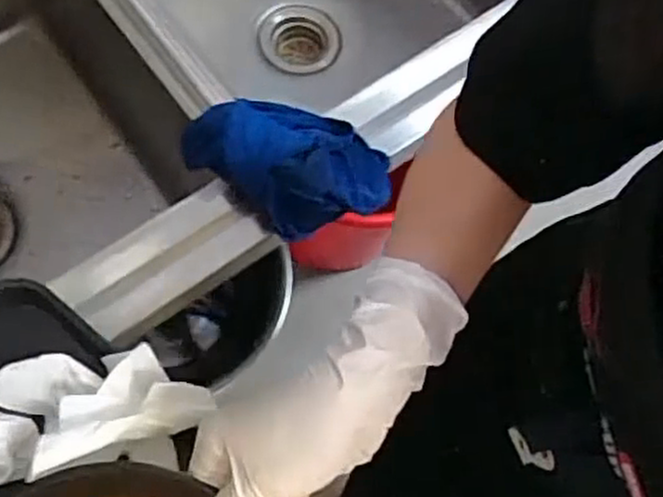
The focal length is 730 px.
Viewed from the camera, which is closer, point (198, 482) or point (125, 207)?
point (198, 482)

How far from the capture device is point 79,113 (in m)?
0.997

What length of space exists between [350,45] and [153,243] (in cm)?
54.4

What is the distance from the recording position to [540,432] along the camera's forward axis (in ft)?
1.778

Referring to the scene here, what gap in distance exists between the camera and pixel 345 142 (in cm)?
61.6

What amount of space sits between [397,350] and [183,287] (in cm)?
25.8

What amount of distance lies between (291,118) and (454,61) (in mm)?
168

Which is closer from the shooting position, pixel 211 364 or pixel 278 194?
pixel 278 194

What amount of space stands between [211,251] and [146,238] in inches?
2.15

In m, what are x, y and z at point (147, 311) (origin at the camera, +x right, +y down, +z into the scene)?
(-0.143, 0.049, 0.562)

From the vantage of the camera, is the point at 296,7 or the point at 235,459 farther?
the point at 296,7

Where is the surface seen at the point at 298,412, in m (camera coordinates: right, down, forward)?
(-0.016, 0.076, 0.346)

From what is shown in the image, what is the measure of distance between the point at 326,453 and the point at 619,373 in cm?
14.5

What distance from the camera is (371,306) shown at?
368 millimetres

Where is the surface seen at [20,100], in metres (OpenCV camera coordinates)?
(-0.422, -0.201, 0.957)

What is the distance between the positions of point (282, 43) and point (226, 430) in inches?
30.26

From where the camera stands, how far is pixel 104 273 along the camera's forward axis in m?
0.565

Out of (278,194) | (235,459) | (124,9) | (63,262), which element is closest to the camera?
(235,459)

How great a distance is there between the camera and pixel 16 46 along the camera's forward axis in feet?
2.966

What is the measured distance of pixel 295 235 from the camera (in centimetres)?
60.3

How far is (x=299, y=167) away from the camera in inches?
23.36

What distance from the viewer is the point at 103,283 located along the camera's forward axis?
562mm

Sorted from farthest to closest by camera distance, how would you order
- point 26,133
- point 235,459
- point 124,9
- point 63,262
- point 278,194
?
point 26,133, point 63,262, point 124,9, point 278,194, point 235,459
